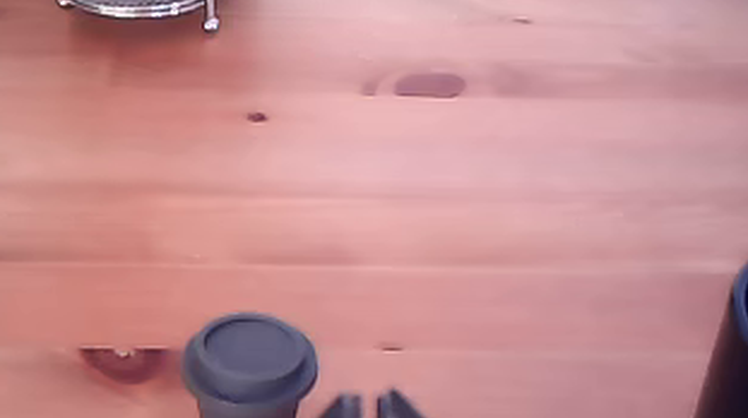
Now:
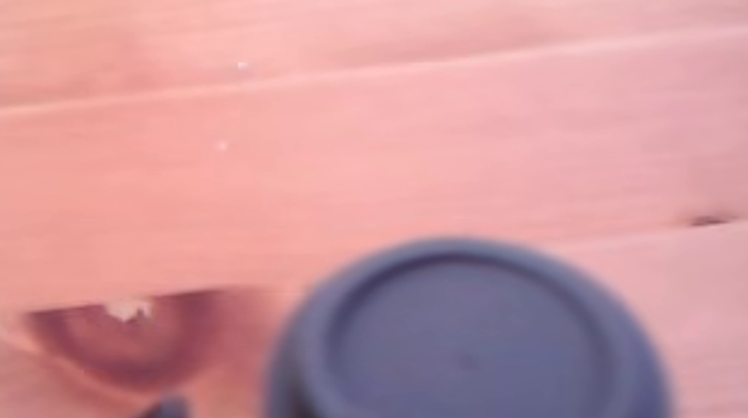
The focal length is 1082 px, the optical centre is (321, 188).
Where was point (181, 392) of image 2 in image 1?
[141, 385]
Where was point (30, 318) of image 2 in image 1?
[81, 350]
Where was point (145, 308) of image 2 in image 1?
[132, 353]
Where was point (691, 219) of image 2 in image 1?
[383, 346]
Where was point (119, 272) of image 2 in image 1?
[123, 337]
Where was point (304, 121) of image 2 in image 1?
[220, 285]
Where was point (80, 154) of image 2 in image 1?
[112, 287]
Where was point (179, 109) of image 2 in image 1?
[162, 272]
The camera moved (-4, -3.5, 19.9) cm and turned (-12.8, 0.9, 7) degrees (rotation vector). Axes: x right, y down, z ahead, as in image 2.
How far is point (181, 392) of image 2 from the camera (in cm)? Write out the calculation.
Match in image 1: (141, 385)
Lens distortion: small
With the camera's turn undone = (141, 385) rotated by (12.8, -0.9, -7) degrees = (137, 163)
Disparity in y = 163 - 392 = -229 px
Pixels from centre = 163 - 188 = -25 px
Depth = (focal length · move down - pixels from centre · move ahead) / disparity = (1082 · (-3.5) - (-25) · 19.9) / (-229) = (-3787 - (-497.5)) / (-229) = -3289.5 / (-229) = 14.4 cm
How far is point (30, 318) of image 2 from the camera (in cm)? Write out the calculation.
Match in image 1: (81, 350)
Lens distortion: small
With the camera's turn undone = (81, 350) rotated by (12.8, -0.9, -7) degrees = (73, 137)
Disparity in y = 137 - 318 = -181 px
Pixels from centre = 137 - 188 = -51 px
Depth = (focal length · move down - pixels from centre · move ahead) / disparity = (1082 · (-3.5) - (-51) · 19.9) / (-181) = (-3787 - (-1014.9)) / (-181) = -2772.1 / (-181) = 15.3 cm
